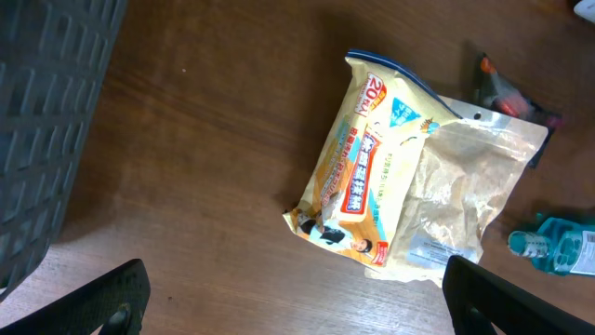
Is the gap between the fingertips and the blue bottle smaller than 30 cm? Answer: Nope.
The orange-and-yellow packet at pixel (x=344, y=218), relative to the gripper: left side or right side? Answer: I'm going with right.
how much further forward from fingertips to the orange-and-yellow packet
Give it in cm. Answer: Close to 17.6 cm.
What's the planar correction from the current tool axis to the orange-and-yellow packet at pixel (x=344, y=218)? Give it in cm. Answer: The gripper should go 4.6 cm right and 10.4 cm down.
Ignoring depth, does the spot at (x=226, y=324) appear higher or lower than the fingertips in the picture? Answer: In the picture, the spot at (x=226, y=324) appears lower than the fingertips.
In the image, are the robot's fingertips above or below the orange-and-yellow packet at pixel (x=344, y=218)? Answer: The robot's fingertips appear below the orange-and-yellow packet at pixel (x=344, y=218) in the image.
